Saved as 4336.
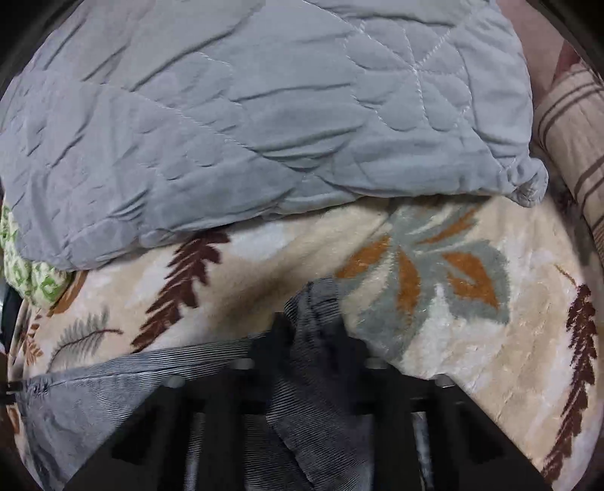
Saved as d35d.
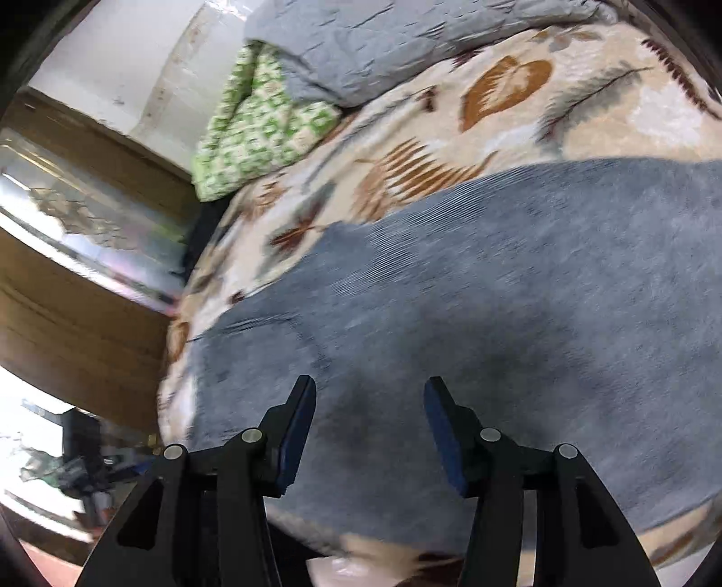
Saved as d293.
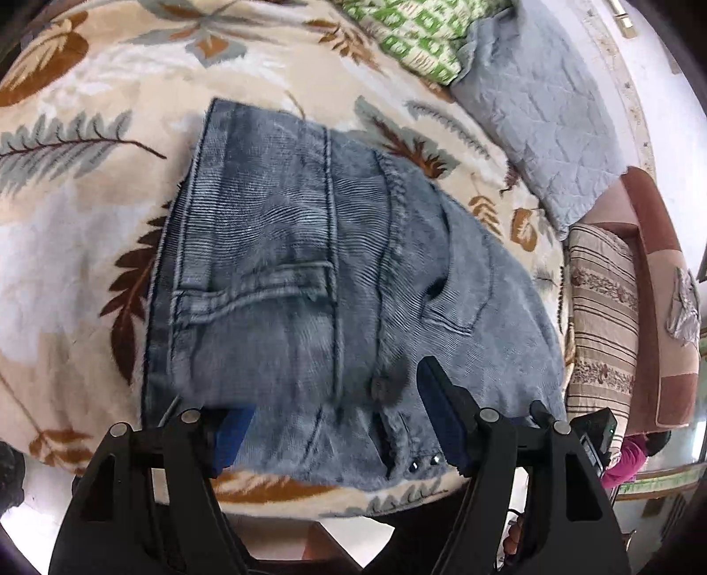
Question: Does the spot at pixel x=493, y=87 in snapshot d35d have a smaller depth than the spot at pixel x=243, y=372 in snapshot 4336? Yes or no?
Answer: no

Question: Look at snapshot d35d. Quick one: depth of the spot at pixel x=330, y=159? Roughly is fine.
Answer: around 0.40 meters

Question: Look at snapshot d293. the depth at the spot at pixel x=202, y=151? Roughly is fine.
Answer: around 0.11 meters

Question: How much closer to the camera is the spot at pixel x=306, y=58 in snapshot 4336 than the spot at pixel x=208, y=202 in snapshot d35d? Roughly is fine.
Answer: 0.57 meters

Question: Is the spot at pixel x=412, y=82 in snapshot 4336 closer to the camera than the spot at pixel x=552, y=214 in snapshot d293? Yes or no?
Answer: yes

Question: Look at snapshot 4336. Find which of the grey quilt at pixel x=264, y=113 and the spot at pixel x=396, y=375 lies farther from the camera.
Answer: the grey quilt at pixel x=264, y=113

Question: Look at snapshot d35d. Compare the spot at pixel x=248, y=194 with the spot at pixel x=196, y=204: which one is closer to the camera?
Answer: the spot at pixel x=248, y=194

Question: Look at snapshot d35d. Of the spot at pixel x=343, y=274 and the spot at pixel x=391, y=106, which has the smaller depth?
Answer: the spot at pixel x=343, y=274

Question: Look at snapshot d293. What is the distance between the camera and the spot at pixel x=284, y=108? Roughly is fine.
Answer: around 0.18 meters

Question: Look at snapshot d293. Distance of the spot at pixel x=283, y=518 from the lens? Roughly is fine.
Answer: around 0.14 meters

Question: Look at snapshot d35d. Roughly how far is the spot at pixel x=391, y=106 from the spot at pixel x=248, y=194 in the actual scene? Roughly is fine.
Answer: around 0.40 meters

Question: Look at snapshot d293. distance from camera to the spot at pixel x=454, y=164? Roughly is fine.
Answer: around 0.31 meters

